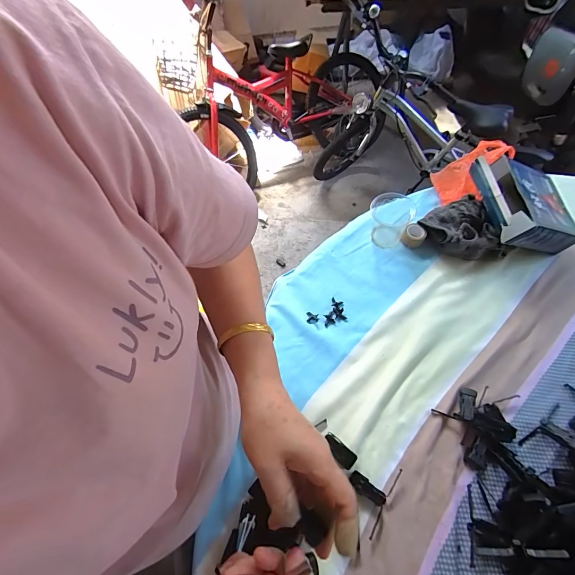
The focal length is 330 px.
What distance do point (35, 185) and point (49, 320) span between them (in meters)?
0.058

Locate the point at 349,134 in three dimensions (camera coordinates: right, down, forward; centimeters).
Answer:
(29.8, -72.9, 156.9)

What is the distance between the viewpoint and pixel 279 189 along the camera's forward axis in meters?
1.871

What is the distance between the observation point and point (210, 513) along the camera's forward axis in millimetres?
408

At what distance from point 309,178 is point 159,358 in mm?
1841

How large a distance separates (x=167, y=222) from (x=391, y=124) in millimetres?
2287

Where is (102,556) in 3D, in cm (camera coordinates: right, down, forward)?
(-10.8, 15.6, 19.1)

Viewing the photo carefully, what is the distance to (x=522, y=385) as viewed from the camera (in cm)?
46.4

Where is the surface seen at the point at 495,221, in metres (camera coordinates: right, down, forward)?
(0.327, -0.103, 0.517)

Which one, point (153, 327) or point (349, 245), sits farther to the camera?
point (349, 245)

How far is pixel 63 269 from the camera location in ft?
0.487

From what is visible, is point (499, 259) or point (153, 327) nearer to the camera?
point (153, 327)

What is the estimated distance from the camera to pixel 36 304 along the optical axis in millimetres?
142

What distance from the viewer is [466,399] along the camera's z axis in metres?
0.445

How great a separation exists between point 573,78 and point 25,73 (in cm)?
221.4

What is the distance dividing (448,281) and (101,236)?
20.98 inches

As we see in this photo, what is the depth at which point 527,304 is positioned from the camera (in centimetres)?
53.8

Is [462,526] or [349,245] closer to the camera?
[462,526]

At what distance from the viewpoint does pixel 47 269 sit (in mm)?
144

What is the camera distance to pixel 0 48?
0.124 metres

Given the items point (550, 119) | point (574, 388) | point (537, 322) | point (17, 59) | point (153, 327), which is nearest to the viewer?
point (17, 59)

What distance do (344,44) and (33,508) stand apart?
9.208ft

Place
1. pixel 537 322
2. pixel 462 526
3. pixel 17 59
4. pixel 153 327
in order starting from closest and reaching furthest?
pixel 17 59
pixel 153 327
pixel 462 526
pixel 537 322
